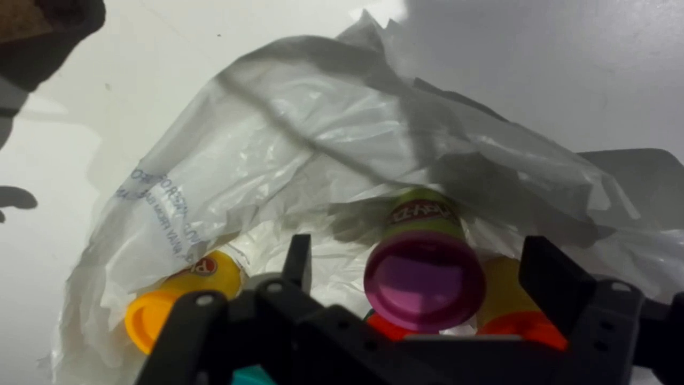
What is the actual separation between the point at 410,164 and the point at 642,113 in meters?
0.10

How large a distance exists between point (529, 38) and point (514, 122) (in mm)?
36

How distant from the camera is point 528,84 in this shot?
0.558ft

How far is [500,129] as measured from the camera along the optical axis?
0.436 feet

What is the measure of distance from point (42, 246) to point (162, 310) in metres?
0.15

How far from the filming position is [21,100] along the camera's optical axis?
22.5 centimetres

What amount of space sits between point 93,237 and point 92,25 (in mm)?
104

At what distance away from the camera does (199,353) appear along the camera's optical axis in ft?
0.29

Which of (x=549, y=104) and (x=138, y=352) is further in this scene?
(x=138, y=352)

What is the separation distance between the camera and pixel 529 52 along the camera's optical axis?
0.16 meters

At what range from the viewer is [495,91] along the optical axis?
17.4cm

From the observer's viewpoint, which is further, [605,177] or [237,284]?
[237,284]

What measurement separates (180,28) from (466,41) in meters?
0.13

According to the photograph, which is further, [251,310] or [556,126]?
[556,126]

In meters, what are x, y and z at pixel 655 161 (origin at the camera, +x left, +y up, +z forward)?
(-0.140, 0.015, 0.176)

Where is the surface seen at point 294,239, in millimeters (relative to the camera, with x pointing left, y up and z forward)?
(19, -17, 149)

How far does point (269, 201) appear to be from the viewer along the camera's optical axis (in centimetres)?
17.6

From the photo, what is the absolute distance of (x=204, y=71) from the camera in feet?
0.64

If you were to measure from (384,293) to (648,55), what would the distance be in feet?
0.47

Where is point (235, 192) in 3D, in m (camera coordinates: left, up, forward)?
(0.046, 0.001, 0.167)

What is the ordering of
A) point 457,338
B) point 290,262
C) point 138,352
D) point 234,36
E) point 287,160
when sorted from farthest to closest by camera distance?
point 138,352, point 234,36, point 287,160, point 290,262, point 457,338

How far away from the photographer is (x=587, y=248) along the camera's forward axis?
0.16 meters

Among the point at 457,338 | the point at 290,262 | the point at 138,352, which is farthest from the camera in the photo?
the point at 138,352
